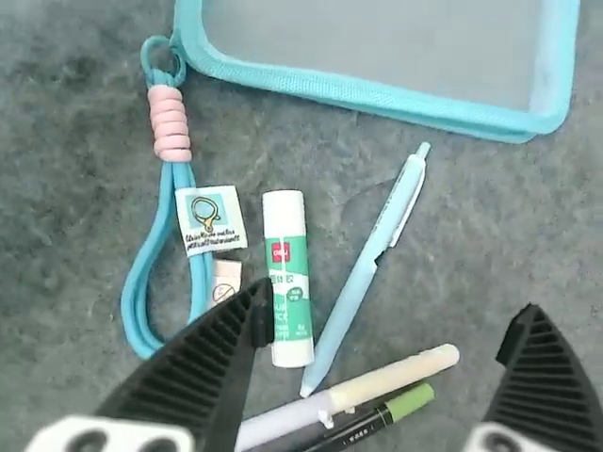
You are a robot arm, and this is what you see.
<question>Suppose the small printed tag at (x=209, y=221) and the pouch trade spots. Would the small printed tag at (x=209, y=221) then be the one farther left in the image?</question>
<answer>No</answer>
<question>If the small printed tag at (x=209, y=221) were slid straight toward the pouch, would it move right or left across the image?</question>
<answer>Right</answer>
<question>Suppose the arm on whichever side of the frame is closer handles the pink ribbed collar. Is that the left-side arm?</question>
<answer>Yes</answer>
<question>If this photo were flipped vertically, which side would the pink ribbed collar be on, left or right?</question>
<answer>Left</answer>
